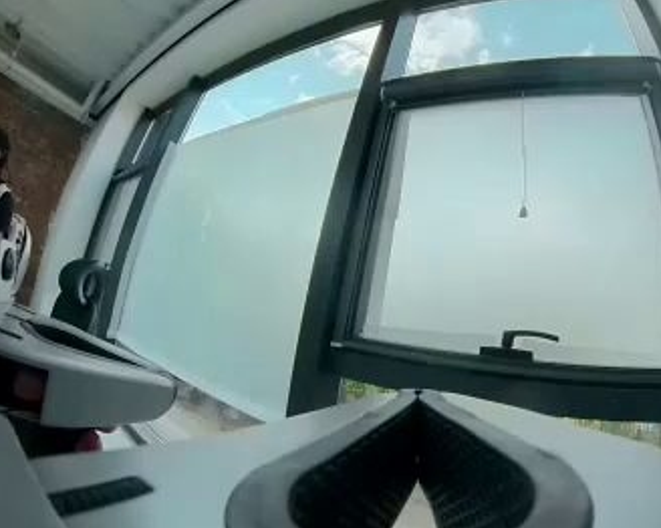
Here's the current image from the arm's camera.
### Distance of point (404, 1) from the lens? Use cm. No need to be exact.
100 cm

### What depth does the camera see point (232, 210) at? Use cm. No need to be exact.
131 cm

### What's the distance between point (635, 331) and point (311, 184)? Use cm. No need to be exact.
105 cm

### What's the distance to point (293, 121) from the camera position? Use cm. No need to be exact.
125 cm

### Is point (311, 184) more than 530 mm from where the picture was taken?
yes

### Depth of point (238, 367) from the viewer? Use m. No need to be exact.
1.07 m

